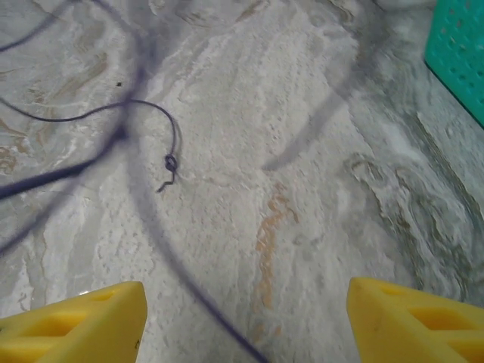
Query: Does a rightward nudge carry the teal basket at (454, 52) toward the centre or away from the centre of the image?
Result: away from the centre
Query: To get closer to the small knot at (170, 162), which way should the gripper slide sideways in the camera's view, left or right?
Result: left
Query: If this photo were placed immediately to the right of another photo, would the teal basket at (454, 52) be closer to the join than to this photo's outer edge?
Result: no
